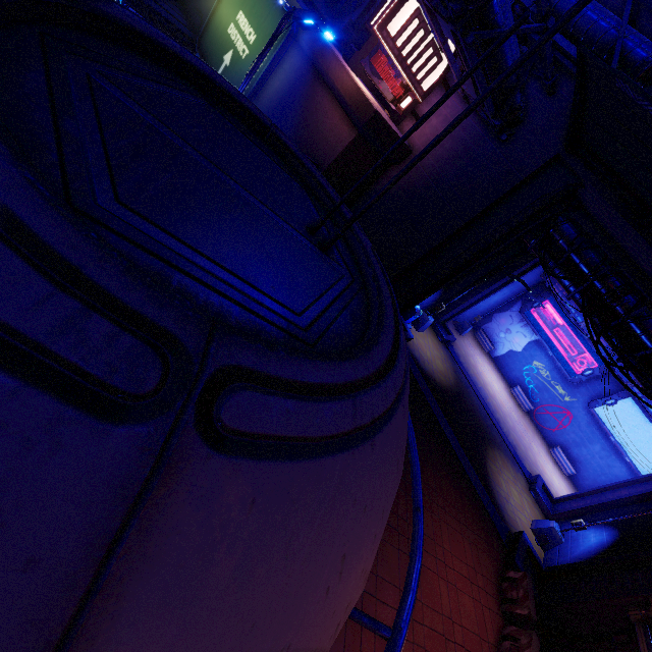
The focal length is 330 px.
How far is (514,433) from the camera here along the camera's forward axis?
75.3ft

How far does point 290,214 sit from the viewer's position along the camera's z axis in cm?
312

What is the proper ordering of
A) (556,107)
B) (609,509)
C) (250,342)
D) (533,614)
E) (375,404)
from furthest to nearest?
(609,509), (556,107), (533,614), (375,404), (250,342)

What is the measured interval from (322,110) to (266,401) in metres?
16.3

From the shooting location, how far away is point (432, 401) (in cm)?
1562

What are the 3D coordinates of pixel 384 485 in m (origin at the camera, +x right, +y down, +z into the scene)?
(0.43, 1.17, 2.38)

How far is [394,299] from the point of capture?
11.5 feet

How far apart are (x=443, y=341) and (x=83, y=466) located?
22855 millimetres

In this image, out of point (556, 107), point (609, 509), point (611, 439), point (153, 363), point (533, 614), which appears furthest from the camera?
point (611, 439)

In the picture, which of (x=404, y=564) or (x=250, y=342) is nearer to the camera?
(x=250, y=342)

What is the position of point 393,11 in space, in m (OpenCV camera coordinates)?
(2.13, -9.87, 10.23)

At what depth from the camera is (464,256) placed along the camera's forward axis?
14852 mm

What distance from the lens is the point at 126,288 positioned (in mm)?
1258

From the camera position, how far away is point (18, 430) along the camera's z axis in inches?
38.0

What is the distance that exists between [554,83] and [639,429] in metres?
25.8

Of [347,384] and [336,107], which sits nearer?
[347,384]

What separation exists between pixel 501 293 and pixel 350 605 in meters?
28.9

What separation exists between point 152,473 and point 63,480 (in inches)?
9.9

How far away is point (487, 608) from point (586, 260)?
1386 centimetres

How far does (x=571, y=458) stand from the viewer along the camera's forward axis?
2756 centimetres

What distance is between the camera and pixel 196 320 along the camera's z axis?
142 centimetres

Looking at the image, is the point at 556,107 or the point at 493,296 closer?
the point at 556,107

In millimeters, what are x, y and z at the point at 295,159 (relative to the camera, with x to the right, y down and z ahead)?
(-353, -1959, 3834)
